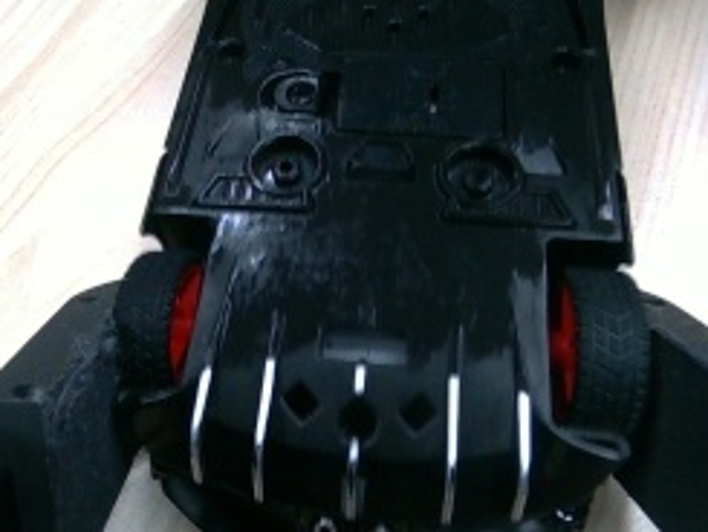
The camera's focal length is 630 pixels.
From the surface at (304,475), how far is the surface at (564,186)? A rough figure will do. 5 cm
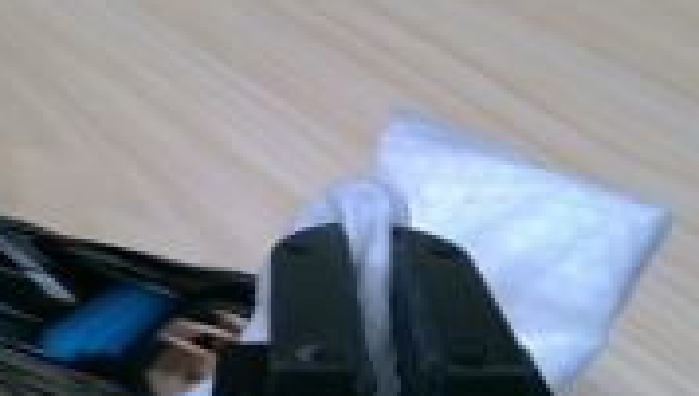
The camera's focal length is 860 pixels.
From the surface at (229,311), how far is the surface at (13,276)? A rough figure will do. 4 cm
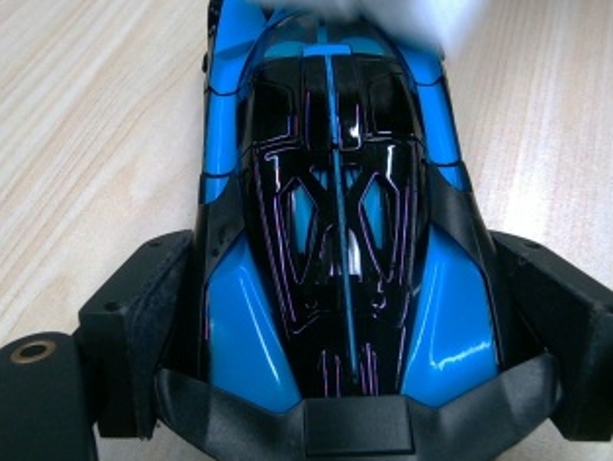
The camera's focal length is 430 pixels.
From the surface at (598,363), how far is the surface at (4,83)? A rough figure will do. 19 cm
